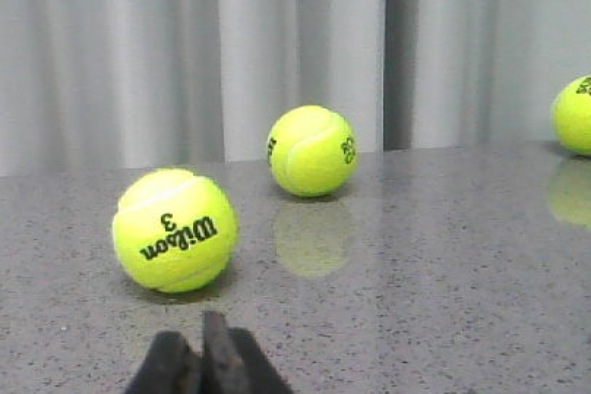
1. Find the depth of the tennis ball at (176, 230). Give it in centimetres. Roughly is fine.
36 centimetres
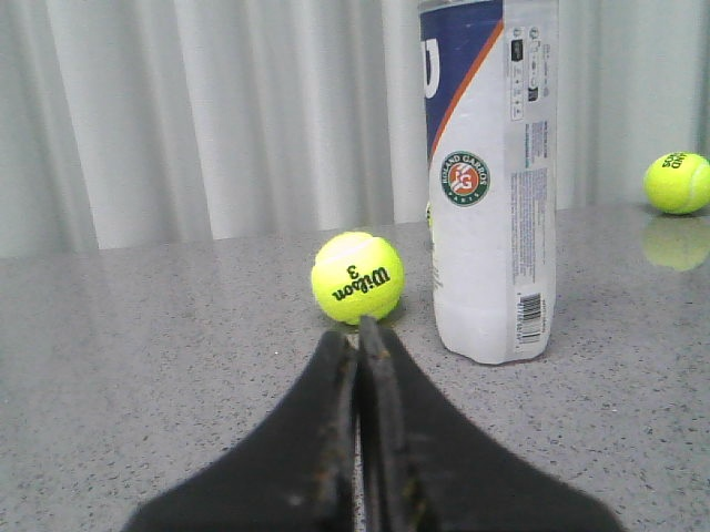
2. Find the depth of the can. Give it in centimetres. Roughly is fine.
27 centimetres
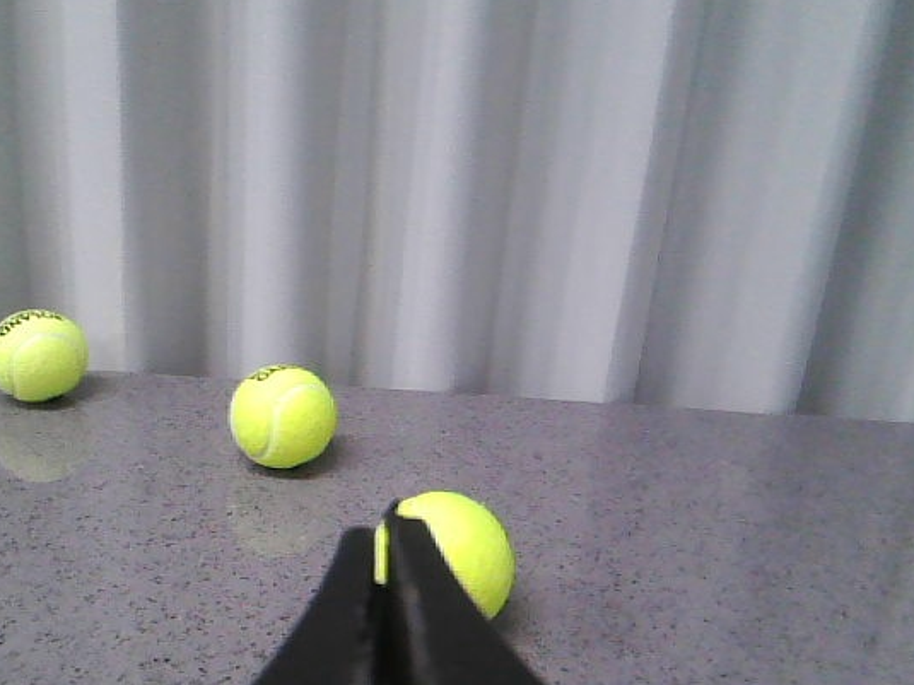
3. Find the depth of the tennis ball at (282, 415). Give it in centimetres. Roughly is fine.
51 centimetres
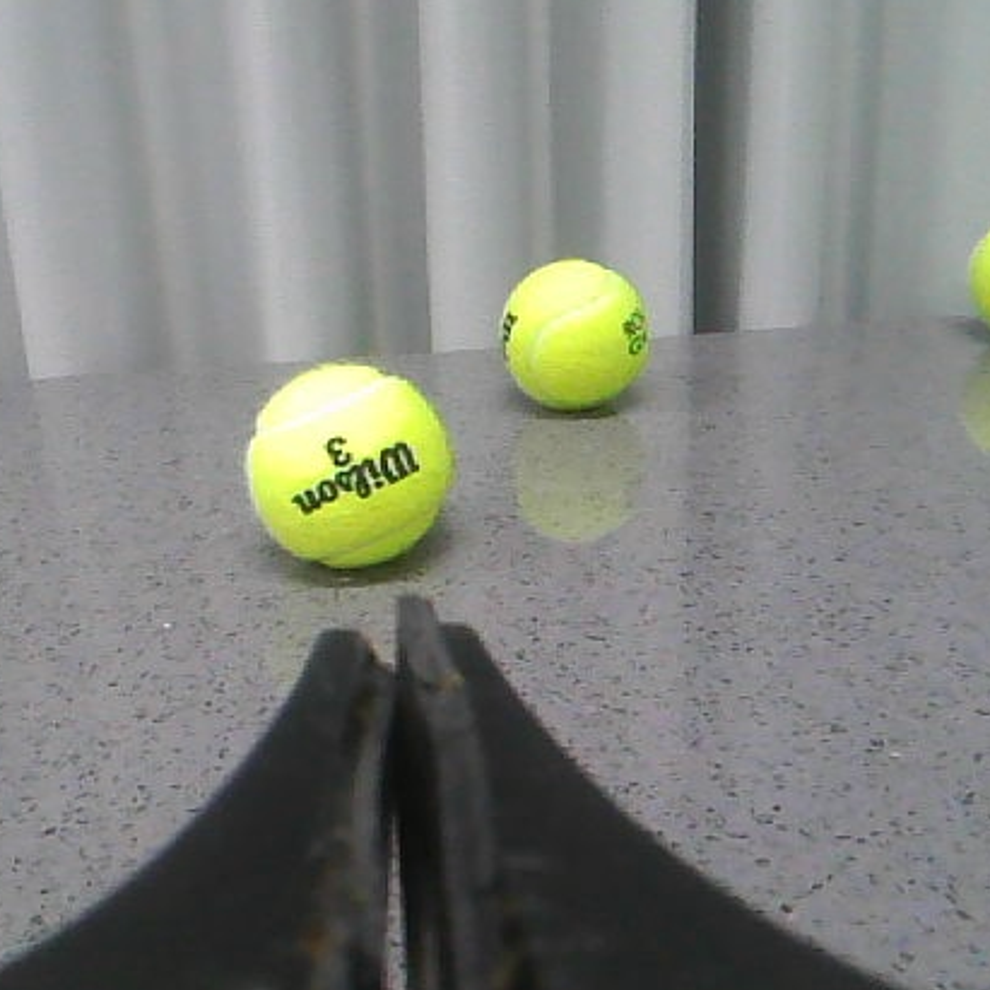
4. Find the depth of the tennis ball at (348, 466). Give it in centimetres. Roughly is fine.
36 centimetres
